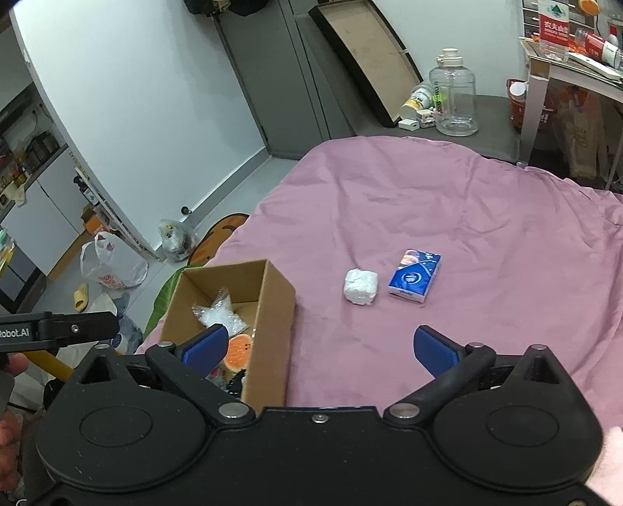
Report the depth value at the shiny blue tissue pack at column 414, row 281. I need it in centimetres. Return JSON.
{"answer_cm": 35.7}
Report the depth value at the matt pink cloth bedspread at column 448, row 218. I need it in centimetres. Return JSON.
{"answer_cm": 42.7}
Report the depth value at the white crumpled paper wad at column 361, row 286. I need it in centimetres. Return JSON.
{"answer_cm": 36.2}
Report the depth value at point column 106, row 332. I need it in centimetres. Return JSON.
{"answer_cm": 14.6}
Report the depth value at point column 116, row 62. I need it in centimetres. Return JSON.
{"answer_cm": 79.8}
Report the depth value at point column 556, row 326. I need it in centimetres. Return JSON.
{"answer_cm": 26.2}
